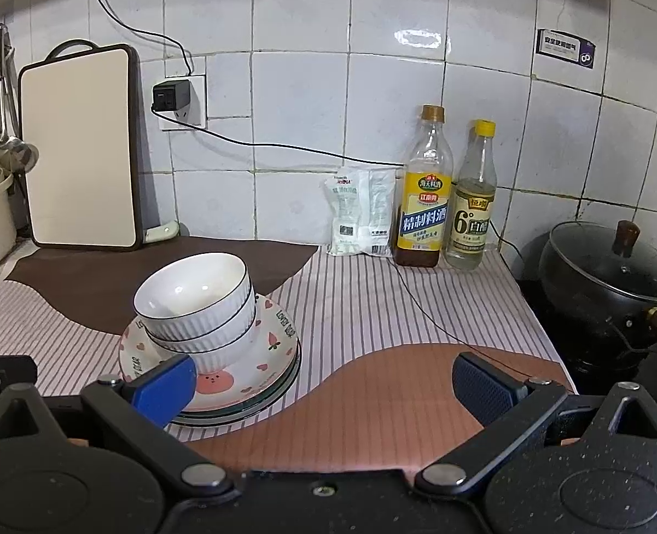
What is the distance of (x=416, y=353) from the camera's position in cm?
50.0

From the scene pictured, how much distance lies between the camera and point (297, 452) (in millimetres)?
363

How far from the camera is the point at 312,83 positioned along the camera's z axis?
0.60 m

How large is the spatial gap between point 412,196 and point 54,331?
0.58 metres

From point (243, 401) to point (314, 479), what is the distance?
32.4cm

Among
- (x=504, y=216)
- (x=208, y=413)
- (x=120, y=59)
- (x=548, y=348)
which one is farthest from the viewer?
(x=504, y=216)

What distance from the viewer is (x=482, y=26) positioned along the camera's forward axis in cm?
53.1

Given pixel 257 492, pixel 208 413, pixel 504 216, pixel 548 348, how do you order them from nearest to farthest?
1. pixel 257 492
2. pixel 208 413
3. pixel 548 348
4. pixel 504 216

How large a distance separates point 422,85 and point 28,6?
76.7 cm

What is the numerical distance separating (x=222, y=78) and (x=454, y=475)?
0.67 metres

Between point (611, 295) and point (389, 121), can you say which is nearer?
point (611, 295)

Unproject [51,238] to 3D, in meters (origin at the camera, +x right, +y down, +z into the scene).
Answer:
(-0.563, -0.058, 0.683)

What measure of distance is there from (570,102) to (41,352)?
0.92 m

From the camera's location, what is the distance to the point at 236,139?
652 mm

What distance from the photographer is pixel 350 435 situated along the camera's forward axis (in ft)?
1.26

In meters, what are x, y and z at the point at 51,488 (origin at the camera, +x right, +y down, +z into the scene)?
(-0.042, 0.034, 0.044)

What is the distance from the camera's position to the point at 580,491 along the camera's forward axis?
0.152 feet

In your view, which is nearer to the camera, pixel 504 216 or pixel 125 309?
pixel 125 309

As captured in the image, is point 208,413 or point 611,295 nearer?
point 208,413

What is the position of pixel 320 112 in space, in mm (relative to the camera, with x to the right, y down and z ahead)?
(-13, -250, 625)

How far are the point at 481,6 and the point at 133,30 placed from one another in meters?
0.58

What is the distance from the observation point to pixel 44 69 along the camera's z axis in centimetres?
55.5

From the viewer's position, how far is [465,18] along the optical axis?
527 mm
